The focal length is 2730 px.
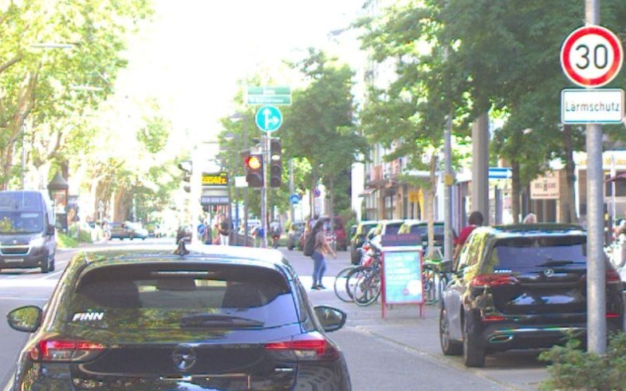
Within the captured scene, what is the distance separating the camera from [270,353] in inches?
510

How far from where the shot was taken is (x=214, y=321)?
13048 millimetres

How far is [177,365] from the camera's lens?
12.9 metres

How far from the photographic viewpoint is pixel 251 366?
1283 cm

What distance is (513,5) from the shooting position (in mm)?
45407

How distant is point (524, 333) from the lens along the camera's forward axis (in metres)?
29.7

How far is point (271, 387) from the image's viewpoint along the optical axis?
12.9 meters

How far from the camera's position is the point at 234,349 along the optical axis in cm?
1285

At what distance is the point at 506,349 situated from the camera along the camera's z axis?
30108mm
